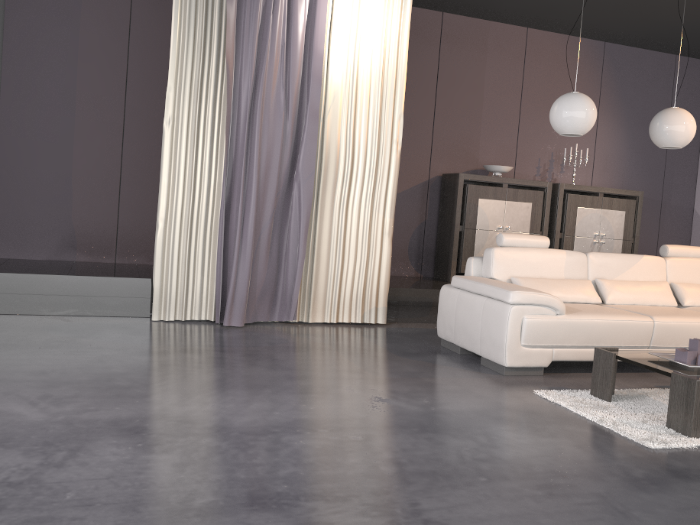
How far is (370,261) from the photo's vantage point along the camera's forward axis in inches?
219

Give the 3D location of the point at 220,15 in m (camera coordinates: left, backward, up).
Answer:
(0.96, -4.96, 1.84)

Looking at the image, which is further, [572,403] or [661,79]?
[661,79]

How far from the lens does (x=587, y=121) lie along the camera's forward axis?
448cm

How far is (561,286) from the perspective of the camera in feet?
15.8

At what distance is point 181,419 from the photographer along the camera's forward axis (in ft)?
9.45

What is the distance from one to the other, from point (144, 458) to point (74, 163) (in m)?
4.06

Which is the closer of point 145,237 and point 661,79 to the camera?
point 145,237

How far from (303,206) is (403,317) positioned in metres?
1.41

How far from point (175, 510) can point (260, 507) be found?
0.26 meters

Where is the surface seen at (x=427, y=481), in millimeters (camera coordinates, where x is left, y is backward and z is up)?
(-276, -2444, -780)

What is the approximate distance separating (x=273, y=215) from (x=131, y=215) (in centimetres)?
163

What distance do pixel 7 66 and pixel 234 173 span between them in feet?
7.52

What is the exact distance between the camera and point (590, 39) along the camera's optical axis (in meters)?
7.40

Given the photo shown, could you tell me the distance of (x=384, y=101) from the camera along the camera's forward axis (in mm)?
5467

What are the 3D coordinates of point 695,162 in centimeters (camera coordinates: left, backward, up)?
(-409, -805, 119)

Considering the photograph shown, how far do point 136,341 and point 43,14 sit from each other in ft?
10.4

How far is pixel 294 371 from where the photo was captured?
3879 millimetres

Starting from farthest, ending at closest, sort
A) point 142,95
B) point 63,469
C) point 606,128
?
point 606,128, point 142,95, point 63,469

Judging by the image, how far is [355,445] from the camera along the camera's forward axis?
275cm

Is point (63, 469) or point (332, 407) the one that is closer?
point (63, 469)

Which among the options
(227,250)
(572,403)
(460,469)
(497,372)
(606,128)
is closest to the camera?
(460,469)

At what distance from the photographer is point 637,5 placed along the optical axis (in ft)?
20.3
